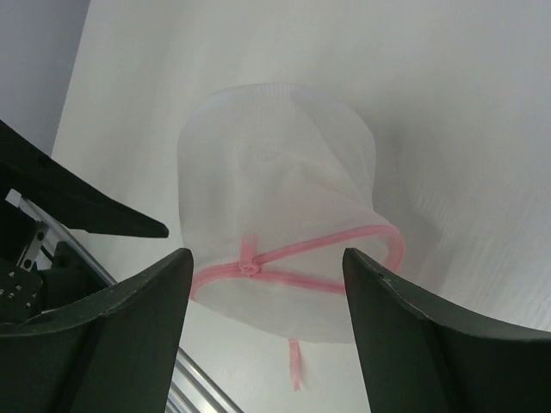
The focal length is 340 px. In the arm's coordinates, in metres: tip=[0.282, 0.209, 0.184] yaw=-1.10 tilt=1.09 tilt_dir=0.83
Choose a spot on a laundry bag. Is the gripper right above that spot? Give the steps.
Laundry bag: pixel (276, 158)
Going straight down, the gripper lands at: (323, 253)
Offset right in the image ≈ -0.024 m
Offset up in the image ≈ 0.057 m
Image right, in the arm's axes = (cos(yaw), sin(yaw)) = (cos(-1.10), sin(-1.10)) = (0.454, -0.891)
Image up, in the arm's axes = (-sin(yaw), cos(yaw)) = (0.891, 0.454)
Move = offset right · image right + offset up · image up = -0.024 · (0.454, -0.891) + 0.057 · (0.891, 0.454) = (0.040, 0.047) m
Target = tip + move = (0.282, 0.209) + (0.040, 0.047) = (0.322, 0.256) m
Distance to move = √(0.040² + 0.047²) = 0.062 m
Lined up (within 0.02 m)? 0.062 ≥ 0.02, so no
